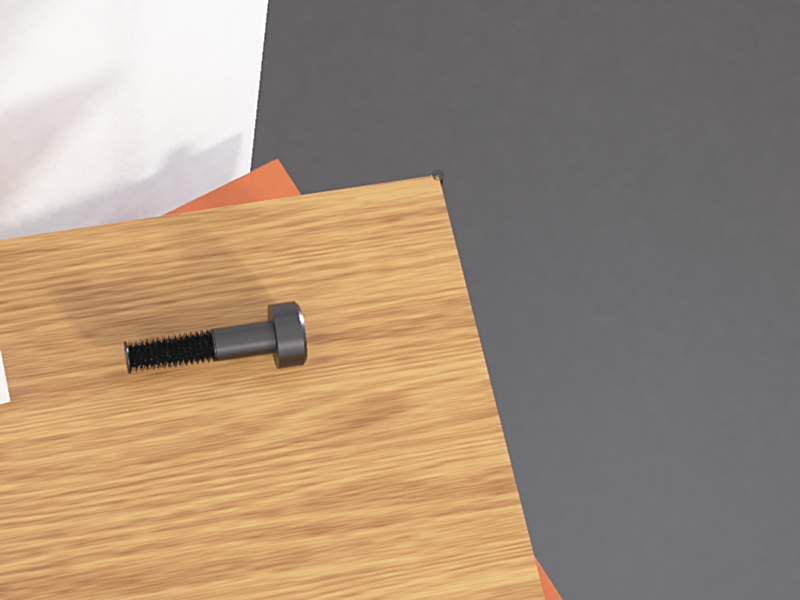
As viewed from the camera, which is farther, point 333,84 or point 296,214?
point 333,84

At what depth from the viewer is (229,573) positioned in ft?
3.578

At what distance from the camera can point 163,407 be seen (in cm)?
112.4

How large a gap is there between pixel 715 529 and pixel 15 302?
1516 millimetres

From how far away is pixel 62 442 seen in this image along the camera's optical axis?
1.109 m

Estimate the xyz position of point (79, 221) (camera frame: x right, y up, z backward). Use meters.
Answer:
(-0.303, 0.074, -1.839)

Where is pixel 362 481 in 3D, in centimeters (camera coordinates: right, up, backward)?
(-2.2, -10.5, -112.1)

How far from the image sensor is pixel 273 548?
1099mm

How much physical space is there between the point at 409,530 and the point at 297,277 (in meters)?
0.169

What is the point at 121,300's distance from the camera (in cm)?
114.7

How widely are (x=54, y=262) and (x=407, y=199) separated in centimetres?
21.7

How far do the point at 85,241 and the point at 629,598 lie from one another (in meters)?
1.425

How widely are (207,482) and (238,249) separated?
0.147 meters

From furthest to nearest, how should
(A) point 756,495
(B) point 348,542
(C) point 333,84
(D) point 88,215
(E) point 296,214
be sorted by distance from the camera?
(C) point 333,84, (A) point 756,495, (D) point 88,215, (E) point 296,214, (B) point 348,542

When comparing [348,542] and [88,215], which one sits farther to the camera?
[88,215]

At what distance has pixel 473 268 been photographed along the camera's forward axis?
8.503 ft

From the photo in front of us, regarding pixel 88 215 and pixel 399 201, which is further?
pixel 88 215

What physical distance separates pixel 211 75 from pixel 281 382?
25.55 inches

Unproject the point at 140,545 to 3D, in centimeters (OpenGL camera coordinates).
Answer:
(-14.5, -13.8, -109.1)

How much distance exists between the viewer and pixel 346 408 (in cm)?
113.7

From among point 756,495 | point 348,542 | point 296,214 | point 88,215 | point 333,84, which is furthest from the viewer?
point 333,84

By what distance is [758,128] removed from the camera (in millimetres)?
2728

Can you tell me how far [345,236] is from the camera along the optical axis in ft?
3.873
